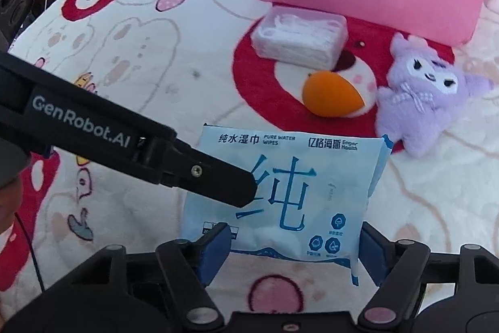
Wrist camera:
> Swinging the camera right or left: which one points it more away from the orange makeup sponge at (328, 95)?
left
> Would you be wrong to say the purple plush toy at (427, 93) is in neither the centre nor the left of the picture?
no
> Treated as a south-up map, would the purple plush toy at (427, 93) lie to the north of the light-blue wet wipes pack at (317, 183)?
no
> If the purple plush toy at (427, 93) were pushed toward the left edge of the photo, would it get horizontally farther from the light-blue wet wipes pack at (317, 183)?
no
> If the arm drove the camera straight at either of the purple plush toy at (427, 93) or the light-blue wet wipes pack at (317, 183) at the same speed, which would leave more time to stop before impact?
the purple plush toy
